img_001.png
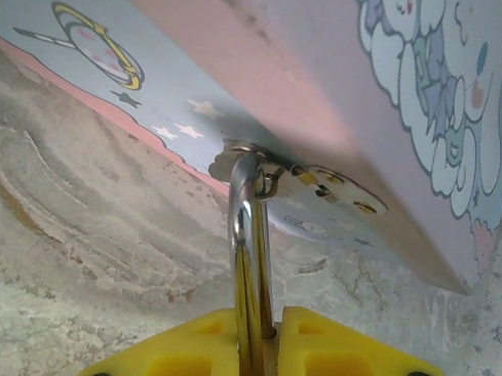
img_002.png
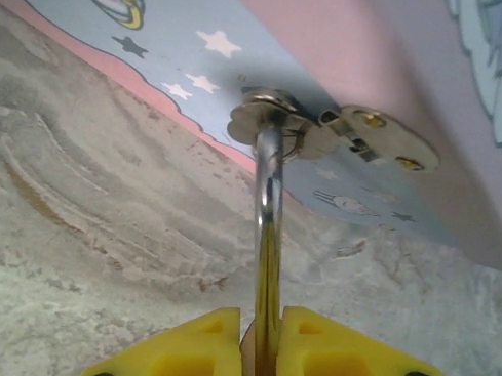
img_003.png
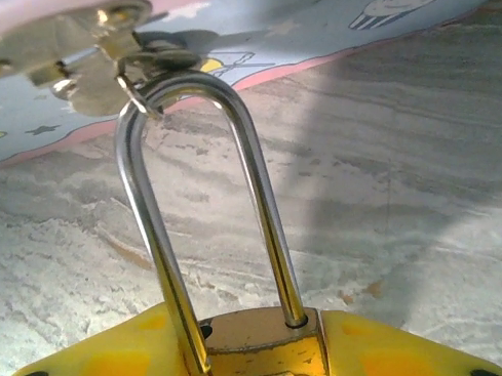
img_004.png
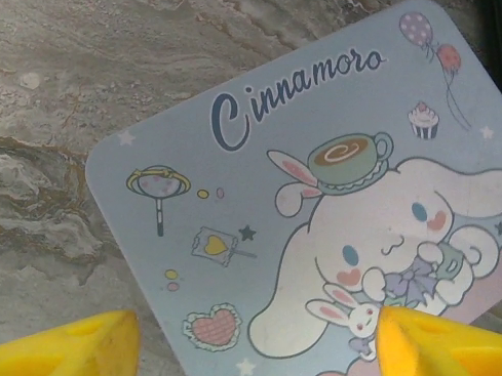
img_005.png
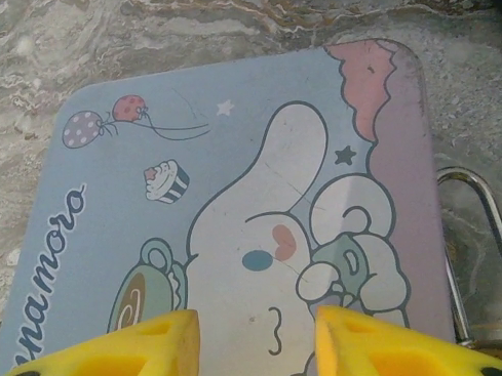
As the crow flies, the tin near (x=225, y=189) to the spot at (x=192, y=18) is 7 inches.
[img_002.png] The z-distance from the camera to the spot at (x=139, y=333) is 4 inches.
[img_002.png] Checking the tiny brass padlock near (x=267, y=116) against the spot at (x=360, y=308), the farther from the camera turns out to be the spot at (x=360, y=308).
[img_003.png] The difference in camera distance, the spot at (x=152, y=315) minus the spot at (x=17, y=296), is -1 inch.
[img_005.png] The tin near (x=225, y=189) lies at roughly 5 inches from the camera.
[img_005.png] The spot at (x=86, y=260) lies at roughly 5 inches from the camera.
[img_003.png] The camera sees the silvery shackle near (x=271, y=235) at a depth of 3 inches.
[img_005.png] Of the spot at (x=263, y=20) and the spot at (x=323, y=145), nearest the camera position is the spot at (x=323, y=145).
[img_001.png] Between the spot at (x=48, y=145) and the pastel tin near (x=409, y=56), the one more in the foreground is the pastel tin near (x=409, y=56).
